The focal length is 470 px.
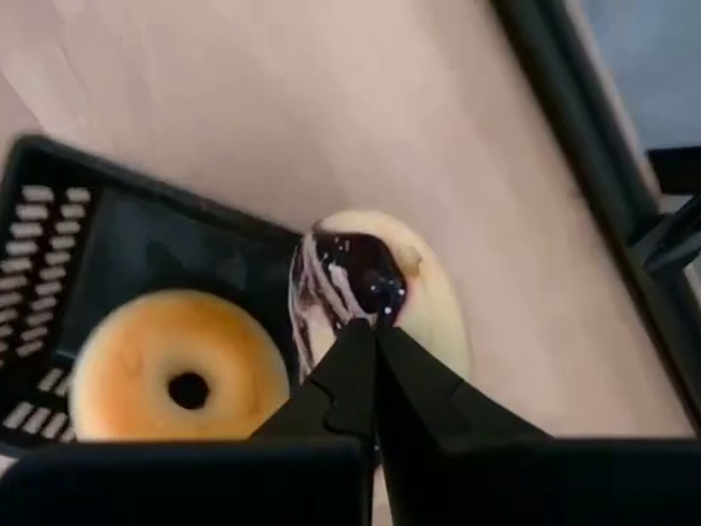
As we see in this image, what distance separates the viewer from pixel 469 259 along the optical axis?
23.1 cm

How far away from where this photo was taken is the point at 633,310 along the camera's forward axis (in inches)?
9.83

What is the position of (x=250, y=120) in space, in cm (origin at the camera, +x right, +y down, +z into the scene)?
(-4.4, -6.2, 20.4)

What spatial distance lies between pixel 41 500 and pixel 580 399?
269mm

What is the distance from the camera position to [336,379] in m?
0.075

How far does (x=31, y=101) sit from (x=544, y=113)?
0.737 ft

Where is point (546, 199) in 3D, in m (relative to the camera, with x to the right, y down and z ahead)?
(0.094, -0.031, 0.231)

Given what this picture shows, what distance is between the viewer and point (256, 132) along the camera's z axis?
0.206 meters

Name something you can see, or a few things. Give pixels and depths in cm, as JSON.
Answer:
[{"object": "small black basket", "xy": [40, 278], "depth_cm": 17.2}, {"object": "chocolate donut", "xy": [348, 281], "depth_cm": 12.2}]

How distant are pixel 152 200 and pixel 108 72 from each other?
2.19 inches

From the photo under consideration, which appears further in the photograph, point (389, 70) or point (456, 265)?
point (456, 265)

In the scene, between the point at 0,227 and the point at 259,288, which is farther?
the point at 259,288

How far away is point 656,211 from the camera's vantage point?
0.232 meters

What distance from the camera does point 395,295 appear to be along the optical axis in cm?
12.0

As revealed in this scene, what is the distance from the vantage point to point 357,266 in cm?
12.2

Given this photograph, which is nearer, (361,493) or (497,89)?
(361,493)

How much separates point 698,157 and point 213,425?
25.0 cm

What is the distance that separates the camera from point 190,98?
0.199 metres
